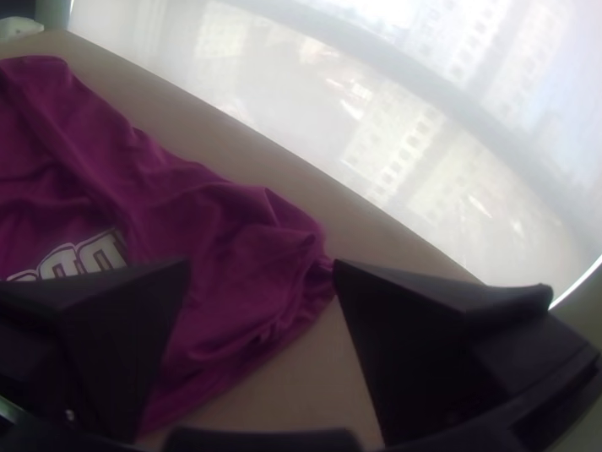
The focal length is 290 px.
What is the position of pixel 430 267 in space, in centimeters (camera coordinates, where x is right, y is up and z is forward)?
(17.5, -5.9, 36.3)

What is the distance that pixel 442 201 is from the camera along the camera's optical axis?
569mm

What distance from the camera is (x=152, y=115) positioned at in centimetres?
33.6

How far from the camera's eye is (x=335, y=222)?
0.344 metres

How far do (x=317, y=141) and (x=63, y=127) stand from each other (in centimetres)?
49.4

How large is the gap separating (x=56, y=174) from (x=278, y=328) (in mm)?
242

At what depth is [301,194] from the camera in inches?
13.86

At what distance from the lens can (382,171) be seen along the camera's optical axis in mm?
593

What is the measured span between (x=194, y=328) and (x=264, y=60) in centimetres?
57.0

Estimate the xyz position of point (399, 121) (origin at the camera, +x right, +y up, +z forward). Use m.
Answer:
(0.200, 0.199, 0.524)

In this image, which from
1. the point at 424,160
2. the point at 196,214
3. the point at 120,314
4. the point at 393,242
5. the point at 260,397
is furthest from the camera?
the point at 424,160

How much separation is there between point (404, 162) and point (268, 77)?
1.135ft

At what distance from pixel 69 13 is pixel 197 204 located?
1.186m

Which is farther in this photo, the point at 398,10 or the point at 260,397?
the point at 398,10

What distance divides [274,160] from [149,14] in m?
0.642

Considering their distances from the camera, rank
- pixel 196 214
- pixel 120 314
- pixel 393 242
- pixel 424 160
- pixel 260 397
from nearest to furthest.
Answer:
pixel 120 314
pixel 260 397
pixel 196 214
pixel 393 242
pixel 424 160

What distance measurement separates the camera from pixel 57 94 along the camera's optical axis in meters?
0.265

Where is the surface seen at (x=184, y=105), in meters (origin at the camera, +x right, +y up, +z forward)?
(-0.172, 0.179, 0.380)

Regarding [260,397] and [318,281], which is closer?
[260,397]

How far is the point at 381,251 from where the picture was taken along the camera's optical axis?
34.2 centimetres

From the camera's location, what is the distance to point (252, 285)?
21.0 cm

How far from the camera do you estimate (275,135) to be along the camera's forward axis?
0.644 meters

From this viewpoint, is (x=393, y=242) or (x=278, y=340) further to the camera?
(x=393, y=242)
